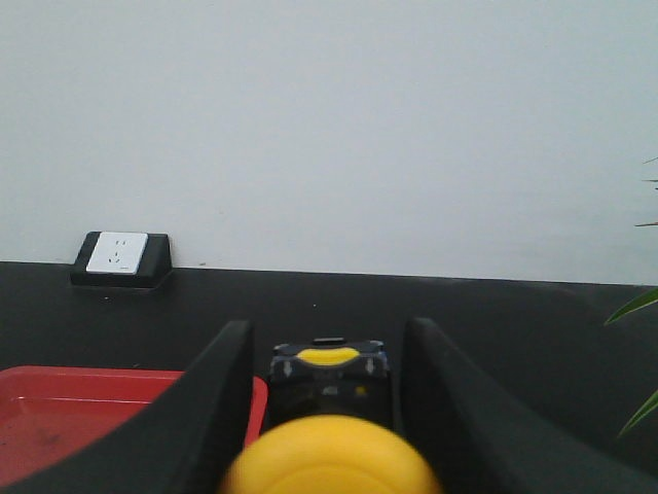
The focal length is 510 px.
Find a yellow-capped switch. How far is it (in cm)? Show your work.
Location: (329, 453)
Endpoints: (240, 454), (419, 454)
Apparent size = 419 - 240 = 179 px
Actual size ~ 3.2 cm
Depth = focal length * actual size / apparent size = 510 * 3.2 / 179 = 9.1 cm
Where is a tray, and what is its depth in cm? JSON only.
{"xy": [83, 413], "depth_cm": 58.7}
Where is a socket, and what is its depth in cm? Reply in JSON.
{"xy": [116, 254], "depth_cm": 90.1}
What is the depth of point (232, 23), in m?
0.79
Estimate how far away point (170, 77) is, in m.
0.83
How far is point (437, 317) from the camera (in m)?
0.80
